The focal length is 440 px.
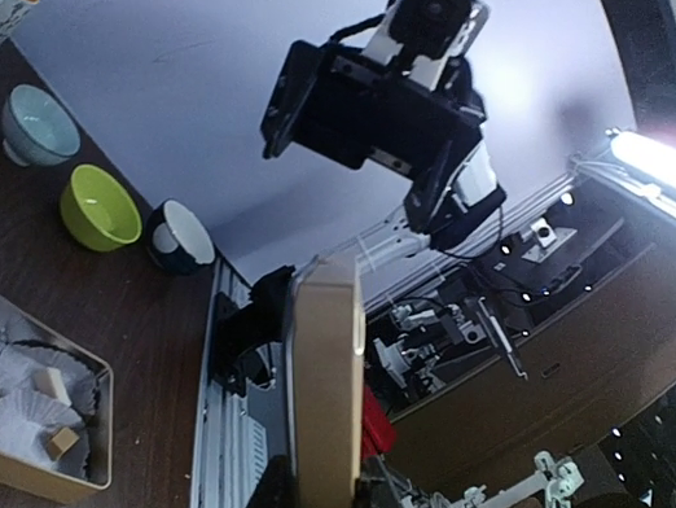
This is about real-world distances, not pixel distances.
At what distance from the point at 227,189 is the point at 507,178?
556 millimetres

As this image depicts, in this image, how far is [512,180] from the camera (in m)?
0.85

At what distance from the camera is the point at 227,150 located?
2.384 ft

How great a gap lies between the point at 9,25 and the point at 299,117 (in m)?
0.42

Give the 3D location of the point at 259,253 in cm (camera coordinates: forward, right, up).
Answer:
(83.6, -15.2, 0.1)

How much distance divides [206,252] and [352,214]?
31.4 cm

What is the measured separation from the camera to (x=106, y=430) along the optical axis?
0.28m

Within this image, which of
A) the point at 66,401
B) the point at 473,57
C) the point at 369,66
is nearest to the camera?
the point at 369,66

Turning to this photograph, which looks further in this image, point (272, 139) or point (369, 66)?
point (369, 66)

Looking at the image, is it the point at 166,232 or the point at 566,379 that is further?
the point at 566,379

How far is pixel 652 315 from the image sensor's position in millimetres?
2478

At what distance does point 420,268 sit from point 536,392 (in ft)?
7.60

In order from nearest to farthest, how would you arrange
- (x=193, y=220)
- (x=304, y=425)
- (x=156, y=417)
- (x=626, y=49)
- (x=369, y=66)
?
(x=304, y=425) < (x=369, y=66) < (x=156, y=417) < (x=193, y=220) < (x=626, y=49)

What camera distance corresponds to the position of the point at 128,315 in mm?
467

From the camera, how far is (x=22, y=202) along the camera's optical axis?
0.39 meters

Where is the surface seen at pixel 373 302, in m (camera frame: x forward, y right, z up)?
(0.907, 0.074, -0.101)

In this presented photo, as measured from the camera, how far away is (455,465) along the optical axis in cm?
259.2

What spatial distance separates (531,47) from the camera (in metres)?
0.72

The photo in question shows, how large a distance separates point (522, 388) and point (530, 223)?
227.5 centimetres

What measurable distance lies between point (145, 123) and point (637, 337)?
3055 millimetres

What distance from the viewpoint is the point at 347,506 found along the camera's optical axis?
0.249ft

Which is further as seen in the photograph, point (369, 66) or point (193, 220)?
point (193, 220)

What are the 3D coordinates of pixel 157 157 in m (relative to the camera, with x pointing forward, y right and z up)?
(0.705, -0.315, 0.169)
